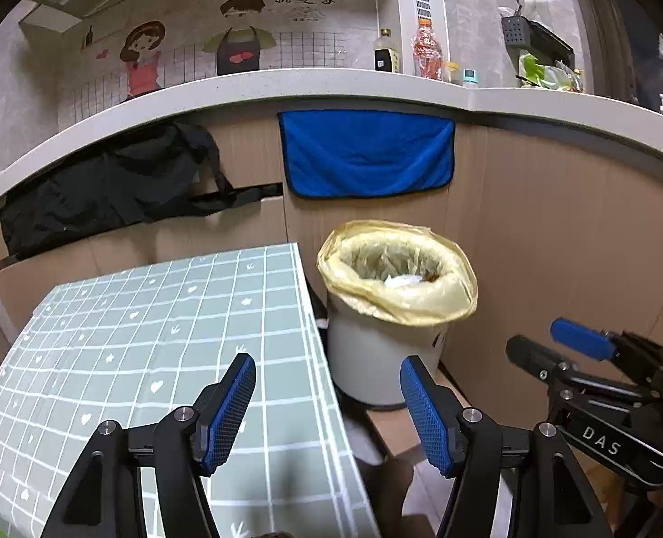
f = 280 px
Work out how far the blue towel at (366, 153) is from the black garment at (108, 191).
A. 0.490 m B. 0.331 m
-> A.
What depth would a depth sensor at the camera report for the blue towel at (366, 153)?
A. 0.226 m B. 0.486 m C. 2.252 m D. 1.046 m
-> B.
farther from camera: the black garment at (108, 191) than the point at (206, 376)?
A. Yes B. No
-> A.
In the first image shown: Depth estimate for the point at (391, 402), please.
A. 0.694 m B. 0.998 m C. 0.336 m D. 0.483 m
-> D.
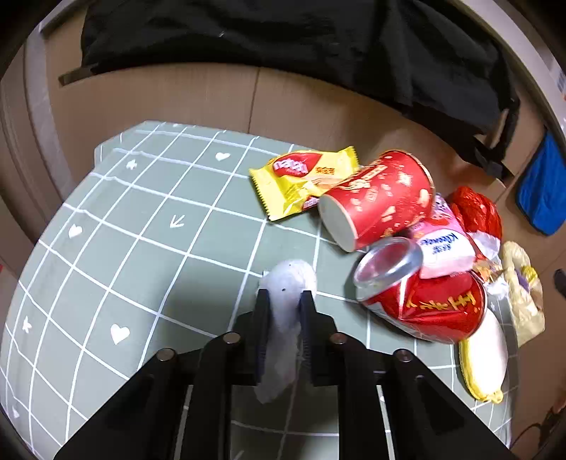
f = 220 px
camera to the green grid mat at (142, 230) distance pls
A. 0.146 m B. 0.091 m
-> A.
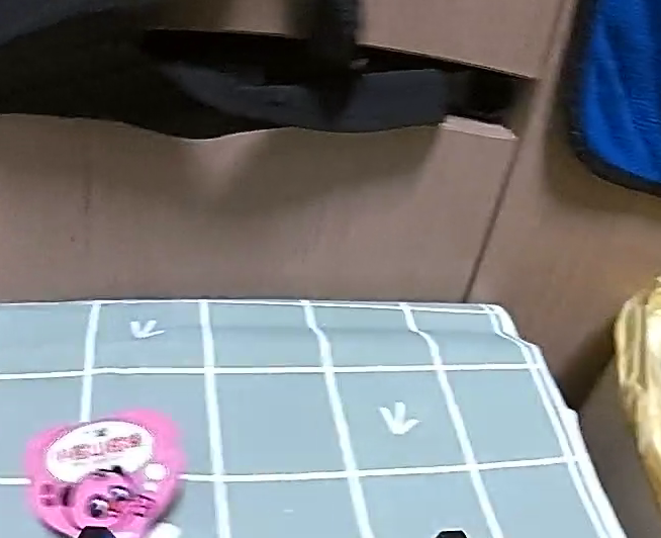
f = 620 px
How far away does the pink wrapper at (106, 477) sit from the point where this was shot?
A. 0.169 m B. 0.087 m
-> A.
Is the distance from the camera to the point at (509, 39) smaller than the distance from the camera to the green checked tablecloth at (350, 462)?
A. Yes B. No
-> B.
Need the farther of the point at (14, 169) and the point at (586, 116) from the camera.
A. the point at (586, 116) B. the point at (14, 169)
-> A.
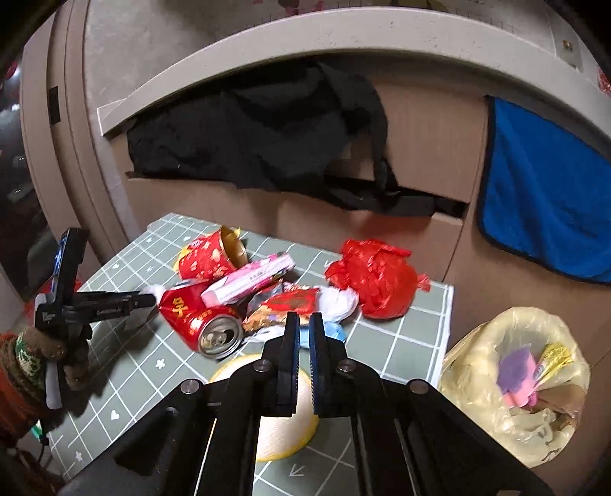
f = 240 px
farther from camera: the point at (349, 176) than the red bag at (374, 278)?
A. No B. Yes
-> B.
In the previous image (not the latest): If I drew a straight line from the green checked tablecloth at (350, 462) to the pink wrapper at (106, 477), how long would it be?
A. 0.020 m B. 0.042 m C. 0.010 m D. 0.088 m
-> D.
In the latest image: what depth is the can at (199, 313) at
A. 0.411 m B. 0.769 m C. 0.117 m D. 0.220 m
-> D.
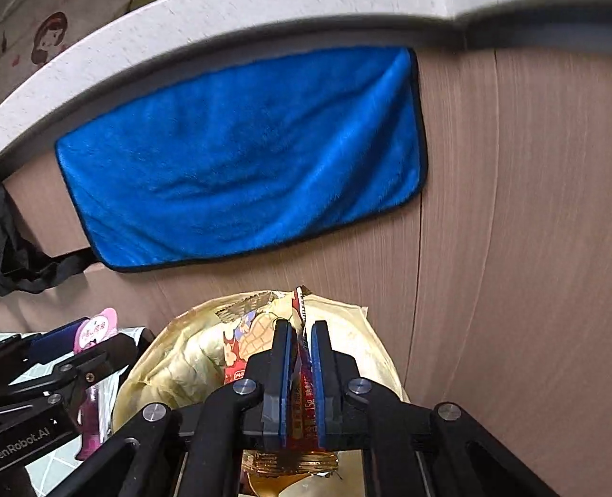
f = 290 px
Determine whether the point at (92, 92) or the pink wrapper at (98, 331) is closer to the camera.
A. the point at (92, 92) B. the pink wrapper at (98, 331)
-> B.
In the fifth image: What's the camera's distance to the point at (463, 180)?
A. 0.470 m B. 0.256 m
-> B.
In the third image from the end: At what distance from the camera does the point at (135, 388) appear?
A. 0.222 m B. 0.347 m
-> A.
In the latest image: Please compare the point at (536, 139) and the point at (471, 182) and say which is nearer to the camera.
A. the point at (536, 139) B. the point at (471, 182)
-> A.
